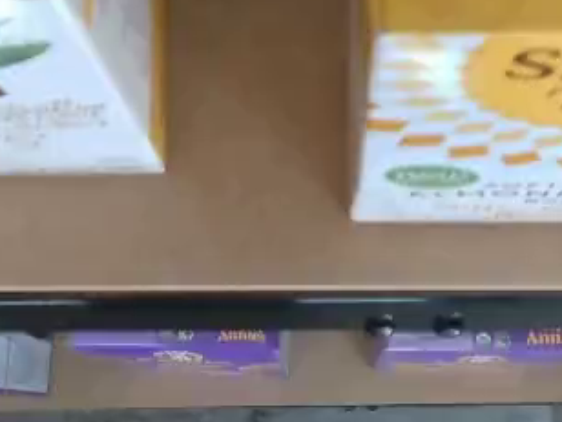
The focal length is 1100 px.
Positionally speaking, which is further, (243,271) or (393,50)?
(243,271)

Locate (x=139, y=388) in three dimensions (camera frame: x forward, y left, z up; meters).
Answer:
(0.949, 0.121, -0.152)

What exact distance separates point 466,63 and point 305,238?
12.5 cm

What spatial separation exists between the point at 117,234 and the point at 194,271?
0.022 m

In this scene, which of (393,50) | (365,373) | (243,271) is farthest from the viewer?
(365,373)

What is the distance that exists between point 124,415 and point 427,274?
2.554 feet

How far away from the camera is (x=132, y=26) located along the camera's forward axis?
0.782 ft

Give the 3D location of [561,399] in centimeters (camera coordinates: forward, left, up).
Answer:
(93.8, -24.3, -16.3)

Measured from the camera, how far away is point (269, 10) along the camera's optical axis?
0.292 meters

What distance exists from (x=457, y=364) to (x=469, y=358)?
0.530ft

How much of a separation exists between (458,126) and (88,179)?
12.4cm

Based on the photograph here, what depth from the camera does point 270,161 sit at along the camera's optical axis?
283 millimetres

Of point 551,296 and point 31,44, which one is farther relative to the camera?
point 551,296

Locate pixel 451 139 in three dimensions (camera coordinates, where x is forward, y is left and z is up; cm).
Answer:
(19.7, -3.1, 1.3)

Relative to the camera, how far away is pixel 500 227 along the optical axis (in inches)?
10.89

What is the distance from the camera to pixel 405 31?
14.8 centimetres

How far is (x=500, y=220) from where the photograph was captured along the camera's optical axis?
272mm

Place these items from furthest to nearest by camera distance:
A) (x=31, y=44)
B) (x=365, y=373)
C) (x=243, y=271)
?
1. (x=365, y=373)
2. (x=243, y=271)
3. (x=31, y=44)

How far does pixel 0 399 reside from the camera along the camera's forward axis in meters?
0.926

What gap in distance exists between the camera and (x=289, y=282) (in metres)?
0.276

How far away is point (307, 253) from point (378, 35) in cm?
13.2

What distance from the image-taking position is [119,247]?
0.280m

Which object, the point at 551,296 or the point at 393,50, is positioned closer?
the point at 393,50
